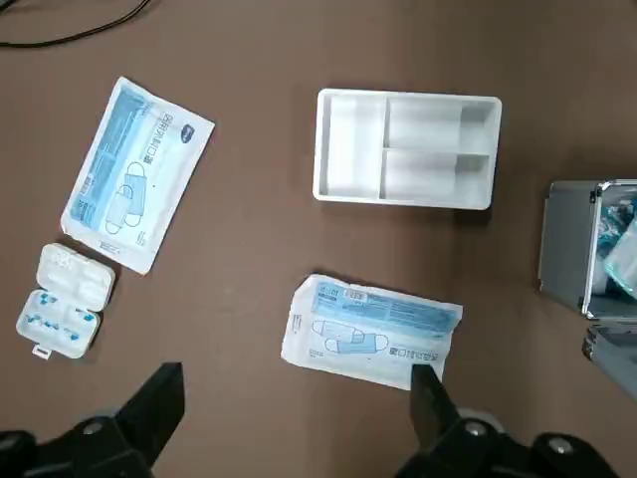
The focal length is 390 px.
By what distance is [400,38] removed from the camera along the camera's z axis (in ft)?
1.689

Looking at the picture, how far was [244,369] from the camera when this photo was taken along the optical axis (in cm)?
59.5

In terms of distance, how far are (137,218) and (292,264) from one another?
0.236m

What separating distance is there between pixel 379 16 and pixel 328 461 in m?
0.660

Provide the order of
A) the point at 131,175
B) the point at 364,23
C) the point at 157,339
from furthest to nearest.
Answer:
the point at 157,339 → the point at 131,175 → the point at 364,23

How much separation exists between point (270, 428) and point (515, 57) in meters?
0.645

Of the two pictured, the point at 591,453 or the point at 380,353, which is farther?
the point at 380,353

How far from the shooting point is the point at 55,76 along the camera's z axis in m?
0.547

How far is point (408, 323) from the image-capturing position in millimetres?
558

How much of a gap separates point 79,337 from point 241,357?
25.4 centimetres

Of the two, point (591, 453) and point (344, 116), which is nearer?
point (591, 453)

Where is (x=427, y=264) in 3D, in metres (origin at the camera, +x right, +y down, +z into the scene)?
(0.155, 0.029, 0.557)

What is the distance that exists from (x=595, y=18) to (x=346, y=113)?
34.2 centimetres

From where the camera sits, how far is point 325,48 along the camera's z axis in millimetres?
522

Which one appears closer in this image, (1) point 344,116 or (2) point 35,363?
(1) point 344,116

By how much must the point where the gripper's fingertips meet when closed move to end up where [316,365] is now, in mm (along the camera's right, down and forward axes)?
(2, 132, 423)

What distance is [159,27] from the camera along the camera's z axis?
0.530m

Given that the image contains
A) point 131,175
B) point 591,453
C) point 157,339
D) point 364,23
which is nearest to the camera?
point 591,453

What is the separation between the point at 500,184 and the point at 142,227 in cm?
51.6

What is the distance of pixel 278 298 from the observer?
576 mm

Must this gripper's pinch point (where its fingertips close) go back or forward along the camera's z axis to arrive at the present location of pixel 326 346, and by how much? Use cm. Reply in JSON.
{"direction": "forward", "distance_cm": 41.4}

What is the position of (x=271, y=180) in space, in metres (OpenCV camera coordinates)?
(-0.070, -0.091, 0.552)

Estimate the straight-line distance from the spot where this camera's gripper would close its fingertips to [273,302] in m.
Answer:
0.427

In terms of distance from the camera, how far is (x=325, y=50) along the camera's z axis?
0.522 metres

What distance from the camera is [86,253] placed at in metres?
0.581

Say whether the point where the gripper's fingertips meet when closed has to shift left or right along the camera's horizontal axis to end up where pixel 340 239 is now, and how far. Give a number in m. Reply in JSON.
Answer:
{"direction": "right", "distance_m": 0.038}

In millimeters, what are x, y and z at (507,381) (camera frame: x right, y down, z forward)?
(281, 206, 575)
